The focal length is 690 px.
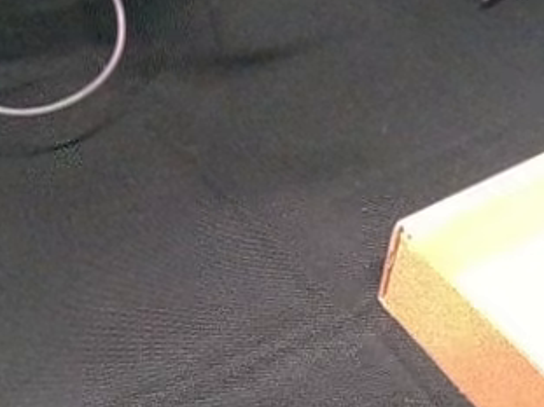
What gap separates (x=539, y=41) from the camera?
386 mm

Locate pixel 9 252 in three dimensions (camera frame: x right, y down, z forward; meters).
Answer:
(-0.103, 0.019, 0.261)

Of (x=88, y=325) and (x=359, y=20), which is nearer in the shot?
(x=88, y=325)

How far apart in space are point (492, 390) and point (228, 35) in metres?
0.236

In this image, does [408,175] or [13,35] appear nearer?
[408,175]

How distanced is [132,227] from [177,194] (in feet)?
0.085

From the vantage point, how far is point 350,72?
358mm

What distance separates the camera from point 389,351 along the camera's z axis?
0.240m

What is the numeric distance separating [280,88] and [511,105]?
0.357 ft

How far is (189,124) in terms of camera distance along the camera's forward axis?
1.055ft

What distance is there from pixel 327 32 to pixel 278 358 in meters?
0.208

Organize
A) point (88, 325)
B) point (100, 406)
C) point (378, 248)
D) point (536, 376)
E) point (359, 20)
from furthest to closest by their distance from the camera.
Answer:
point (359, 20), point (378, 248), point (88, 325), point (100, 406), point (536, 376)

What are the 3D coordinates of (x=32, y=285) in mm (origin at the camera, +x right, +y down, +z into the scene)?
(-90, 31, 250)

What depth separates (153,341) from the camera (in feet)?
0.776

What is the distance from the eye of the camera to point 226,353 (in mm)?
235

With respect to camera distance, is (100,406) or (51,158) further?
(51,158)

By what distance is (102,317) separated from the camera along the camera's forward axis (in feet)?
0.795

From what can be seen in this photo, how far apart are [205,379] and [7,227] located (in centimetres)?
10.7

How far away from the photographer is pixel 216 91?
34.1 cm

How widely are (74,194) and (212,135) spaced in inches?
2.74

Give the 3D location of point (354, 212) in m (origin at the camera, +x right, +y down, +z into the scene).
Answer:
(0.033, 0.004, 0.288)

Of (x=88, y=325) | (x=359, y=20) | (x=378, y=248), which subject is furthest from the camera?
(x=359, y=20)

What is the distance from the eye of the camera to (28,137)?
31.0 centimetres
